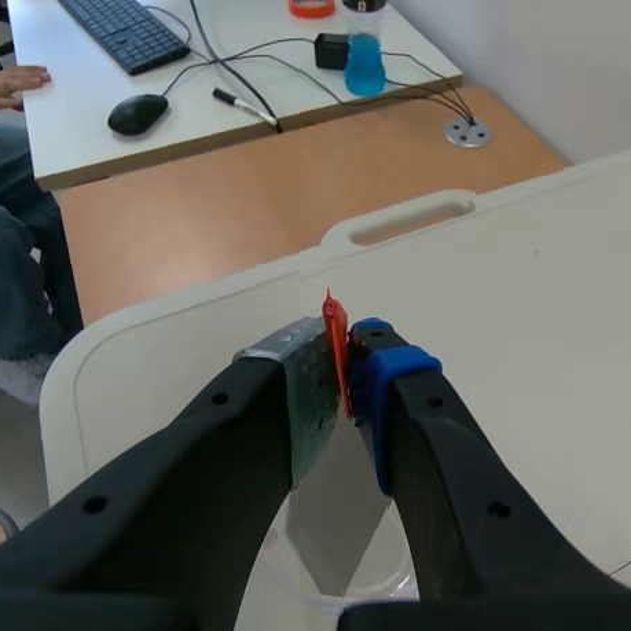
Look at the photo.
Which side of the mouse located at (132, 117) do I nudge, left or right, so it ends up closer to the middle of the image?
left
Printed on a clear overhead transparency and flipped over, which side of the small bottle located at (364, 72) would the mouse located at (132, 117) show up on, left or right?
right
